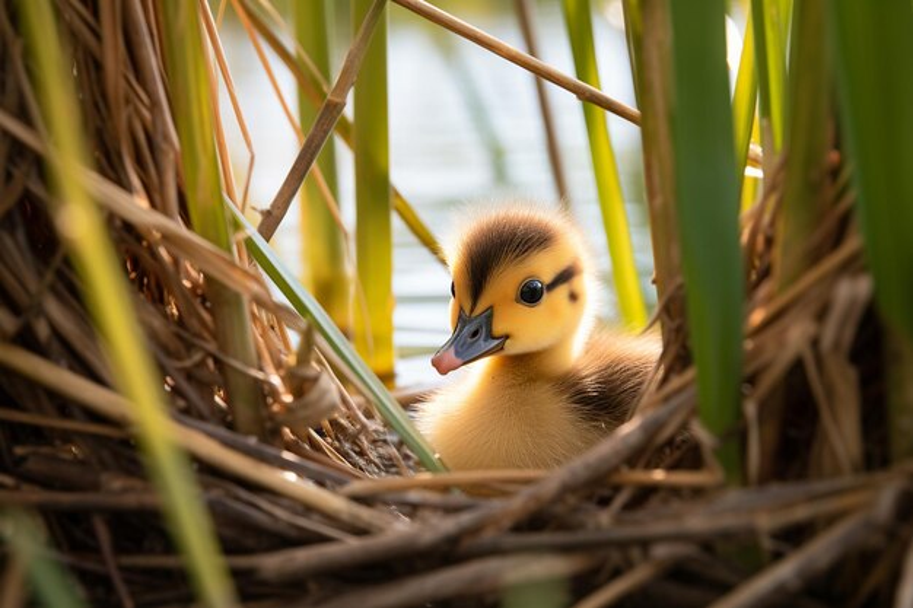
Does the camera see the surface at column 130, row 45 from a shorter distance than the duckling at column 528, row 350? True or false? true
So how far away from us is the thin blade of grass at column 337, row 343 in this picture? roughly 37.6cm
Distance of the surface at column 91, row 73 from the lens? roughly 37.3cm
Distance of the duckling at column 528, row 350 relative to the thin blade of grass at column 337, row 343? roughly 9.2cm
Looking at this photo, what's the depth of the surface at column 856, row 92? roughly 32.8cm
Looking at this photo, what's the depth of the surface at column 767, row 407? roughly 34.8cm
